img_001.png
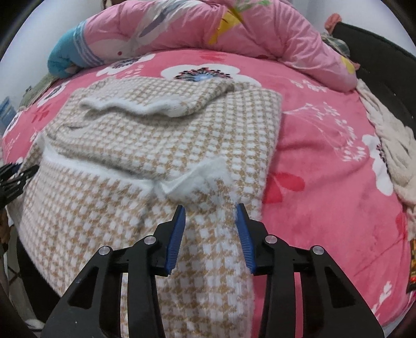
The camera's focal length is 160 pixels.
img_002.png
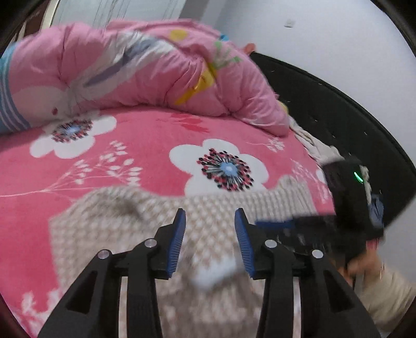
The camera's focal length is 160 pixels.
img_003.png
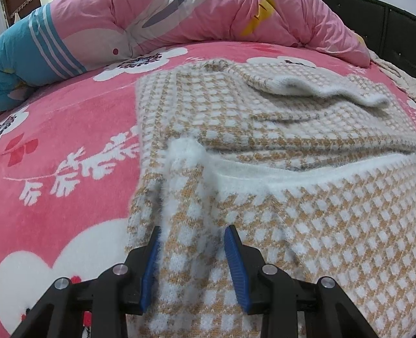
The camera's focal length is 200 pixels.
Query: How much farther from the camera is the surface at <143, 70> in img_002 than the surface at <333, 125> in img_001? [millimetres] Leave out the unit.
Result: 124
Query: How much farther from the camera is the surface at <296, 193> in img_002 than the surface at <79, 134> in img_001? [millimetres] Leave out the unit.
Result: 137
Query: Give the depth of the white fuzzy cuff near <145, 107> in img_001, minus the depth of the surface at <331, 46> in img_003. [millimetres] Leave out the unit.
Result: -334
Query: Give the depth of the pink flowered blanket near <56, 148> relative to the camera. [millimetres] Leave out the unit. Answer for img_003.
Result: 208
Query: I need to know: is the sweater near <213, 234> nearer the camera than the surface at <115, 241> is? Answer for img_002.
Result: no
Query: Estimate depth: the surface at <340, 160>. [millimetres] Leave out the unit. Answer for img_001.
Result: 189
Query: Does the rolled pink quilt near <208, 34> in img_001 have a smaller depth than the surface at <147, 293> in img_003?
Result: no
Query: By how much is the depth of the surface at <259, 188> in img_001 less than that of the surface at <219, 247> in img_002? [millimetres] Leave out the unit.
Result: 28
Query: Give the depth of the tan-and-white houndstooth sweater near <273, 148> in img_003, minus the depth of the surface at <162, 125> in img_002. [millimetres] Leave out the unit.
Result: -249
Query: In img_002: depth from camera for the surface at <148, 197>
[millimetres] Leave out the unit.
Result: 192
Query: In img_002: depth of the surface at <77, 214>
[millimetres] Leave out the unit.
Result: 135
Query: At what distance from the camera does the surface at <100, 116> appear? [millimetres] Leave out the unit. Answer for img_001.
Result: 187
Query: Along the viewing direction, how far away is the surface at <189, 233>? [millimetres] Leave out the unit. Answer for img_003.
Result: 107
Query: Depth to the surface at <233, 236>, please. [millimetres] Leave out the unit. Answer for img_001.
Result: 113
